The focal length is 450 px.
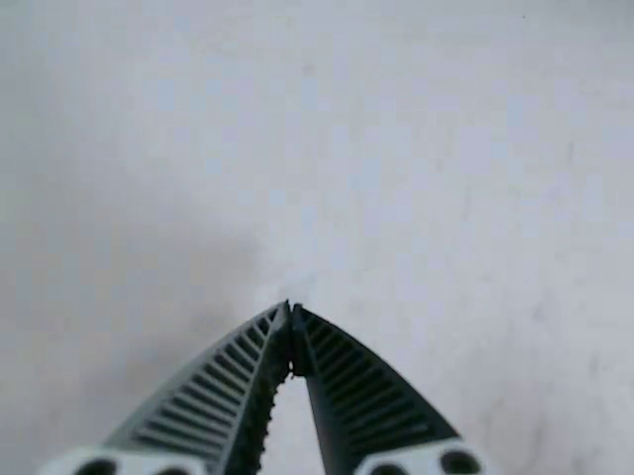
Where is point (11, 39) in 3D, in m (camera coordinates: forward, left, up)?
(0.166, 0.114, 0.075)

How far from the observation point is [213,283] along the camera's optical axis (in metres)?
0.16

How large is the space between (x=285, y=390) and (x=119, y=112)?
117 mm

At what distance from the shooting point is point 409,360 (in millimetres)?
162

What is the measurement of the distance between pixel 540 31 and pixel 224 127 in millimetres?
153

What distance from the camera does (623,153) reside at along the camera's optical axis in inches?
7.83

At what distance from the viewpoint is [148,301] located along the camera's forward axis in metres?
0.15

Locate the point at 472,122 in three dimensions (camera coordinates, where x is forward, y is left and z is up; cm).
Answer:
(19.0, -6.6, 4.9)

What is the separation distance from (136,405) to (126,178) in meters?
0.08

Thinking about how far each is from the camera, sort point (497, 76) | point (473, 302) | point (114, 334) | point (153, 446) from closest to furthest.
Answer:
point (153, 446)
point (114, 334)
point (473, 302)
point (497, 76)

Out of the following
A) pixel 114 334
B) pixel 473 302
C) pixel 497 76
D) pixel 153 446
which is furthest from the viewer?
pixel 497 76

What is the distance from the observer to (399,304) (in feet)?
0.55

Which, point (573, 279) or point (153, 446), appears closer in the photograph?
point (153, 446)

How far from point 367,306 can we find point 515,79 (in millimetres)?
123

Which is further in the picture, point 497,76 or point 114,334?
point 497,76

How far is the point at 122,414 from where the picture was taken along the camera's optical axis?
0.14 m

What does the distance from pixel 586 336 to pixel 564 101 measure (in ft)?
0.34

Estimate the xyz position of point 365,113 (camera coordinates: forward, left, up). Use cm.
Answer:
(18.2, -2.0, 5.1)

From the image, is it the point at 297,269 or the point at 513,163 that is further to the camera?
the point at 513,163

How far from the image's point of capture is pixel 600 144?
0.20 m

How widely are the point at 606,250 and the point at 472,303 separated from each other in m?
0.07

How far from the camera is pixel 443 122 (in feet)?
0.61

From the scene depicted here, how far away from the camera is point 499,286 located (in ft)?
0.57
